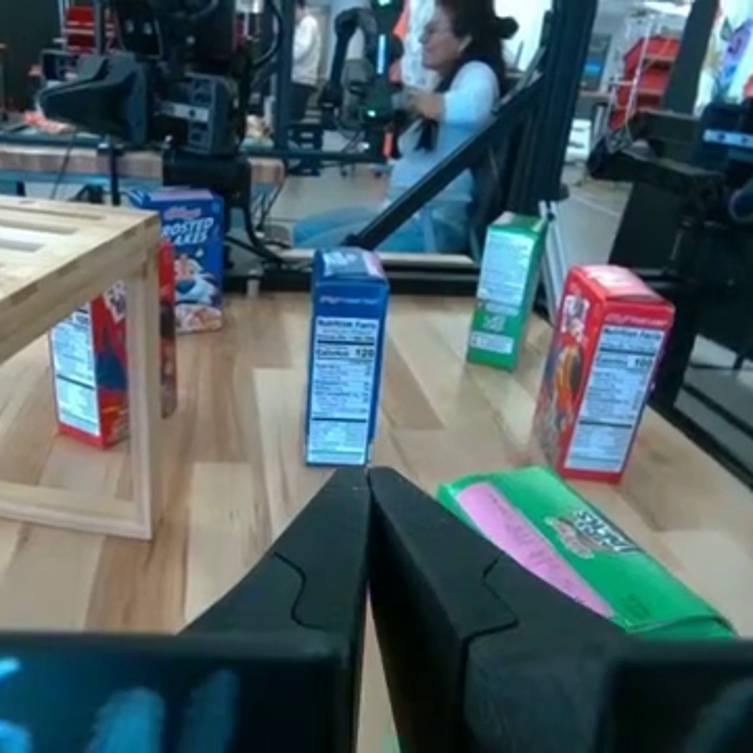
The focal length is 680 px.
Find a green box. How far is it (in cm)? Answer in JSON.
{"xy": [513, 241], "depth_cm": 54.3}
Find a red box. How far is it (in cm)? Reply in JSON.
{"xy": [615, 316], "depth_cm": 38.7}
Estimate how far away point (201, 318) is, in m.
0.62
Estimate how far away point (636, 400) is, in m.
0.41
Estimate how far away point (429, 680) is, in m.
0.07
